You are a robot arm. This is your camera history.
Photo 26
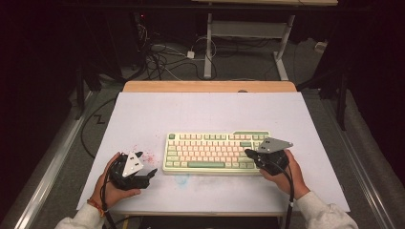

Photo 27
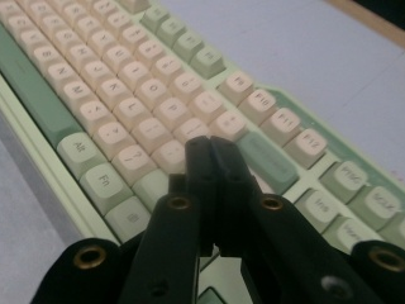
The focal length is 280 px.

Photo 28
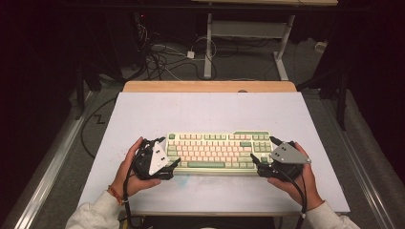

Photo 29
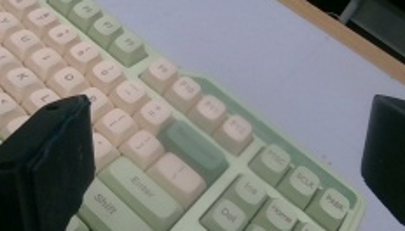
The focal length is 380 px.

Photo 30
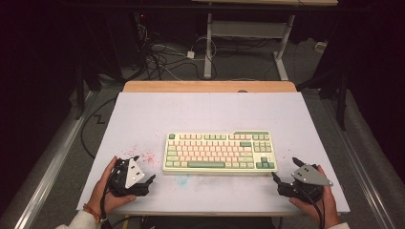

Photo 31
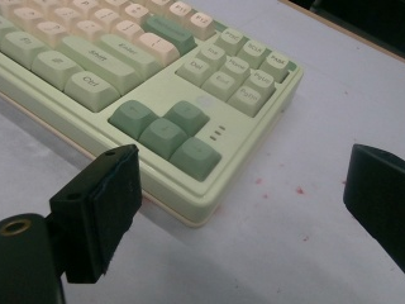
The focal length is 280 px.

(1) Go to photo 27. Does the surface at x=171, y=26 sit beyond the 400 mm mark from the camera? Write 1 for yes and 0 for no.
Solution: 0
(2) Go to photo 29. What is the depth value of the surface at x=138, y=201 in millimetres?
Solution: In camera coordinates, the surface at x=138, y=201 has a depth of 172 mm.
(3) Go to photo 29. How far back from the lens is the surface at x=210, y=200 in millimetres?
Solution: Relative to the camera, the surface at x=210, y=200 sits at a depth of 191 mm.
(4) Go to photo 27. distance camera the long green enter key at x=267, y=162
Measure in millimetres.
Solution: Judging by eye, the long green enter key at x=267, y=162 is 149 mm from the camera.
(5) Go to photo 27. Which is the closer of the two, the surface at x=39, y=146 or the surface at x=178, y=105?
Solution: Between the surface at x=39, y=146 and the surface at x=178, y=105, the lens is nearest to the surface at x=39, y=146.
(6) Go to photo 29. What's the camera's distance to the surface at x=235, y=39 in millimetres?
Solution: The camera is separated from the surface at x=235, y=39 by 351 mm.
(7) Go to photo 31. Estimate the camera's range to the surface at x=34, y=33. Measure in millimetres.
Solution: The surface at x=34, y=33 appears at a camera distance of 166 mm.
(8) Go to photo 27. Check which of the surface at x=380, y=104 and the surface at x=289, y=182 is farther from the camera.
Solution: Between the surface at x=380, y=104 and the surface at x=289, y=182, the object deeper in the scene is the surface at x=380, y=104.
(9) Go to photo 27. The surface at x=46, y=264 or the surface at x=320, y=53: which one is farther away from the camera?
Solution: Of the surface at x=46, y=264 and the surface at x=320, y=53, the more distant from the viewpoint is the surface at x=320, y=53.
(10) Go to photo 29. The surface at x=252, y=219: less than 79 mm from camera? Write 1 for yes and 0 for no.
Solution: 0
